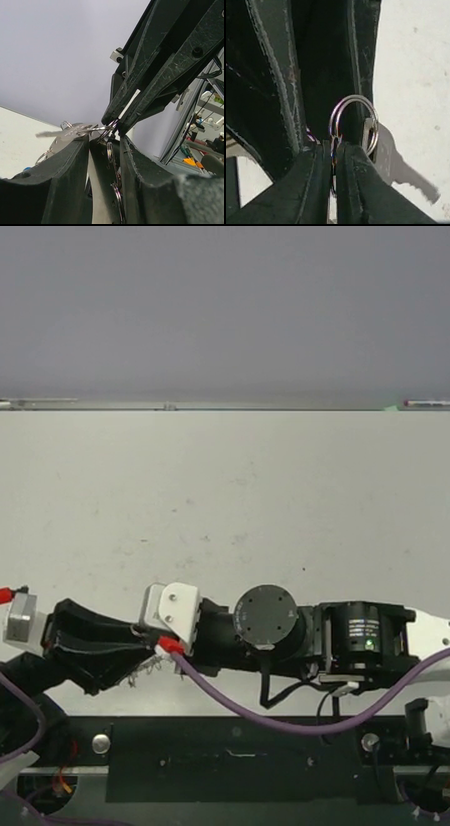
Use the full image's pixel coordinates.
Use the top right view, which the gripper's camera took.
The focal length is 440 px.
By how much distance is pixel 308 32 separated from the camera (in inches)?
7.34

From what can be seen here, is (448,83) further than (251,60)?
Yes

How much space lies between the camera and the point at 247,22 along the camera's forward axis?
171mm

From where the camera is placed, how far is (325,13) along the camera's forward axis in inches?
7.13

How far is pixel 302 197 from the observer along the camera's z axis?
0.313 ft

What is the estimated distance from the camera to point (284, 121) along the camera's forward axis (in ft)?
0.51

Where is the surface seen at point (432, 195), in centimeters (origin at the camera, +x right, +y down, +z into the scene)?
(10.7, 9.4, 50.1)

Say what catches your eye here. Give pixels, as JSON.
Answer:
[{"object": "silver key", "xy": [403, 177]}]

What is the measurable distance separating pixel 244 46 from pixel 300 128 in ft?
0.15

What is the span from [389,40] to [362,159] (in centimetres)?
45.6

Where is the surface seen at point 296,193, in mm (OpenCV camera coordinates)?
(-9, 18, 98)

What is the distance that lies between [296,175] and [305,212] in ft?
0.07

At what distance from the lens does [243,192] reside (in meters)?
0.46

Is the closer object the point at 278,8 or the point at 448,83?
the point at 278,8

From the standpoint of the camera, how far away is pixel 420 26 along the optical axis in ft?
1.91

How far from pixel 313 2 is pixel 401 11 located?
16.43 inches

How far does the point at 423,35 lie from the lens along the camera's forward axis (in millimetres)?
577
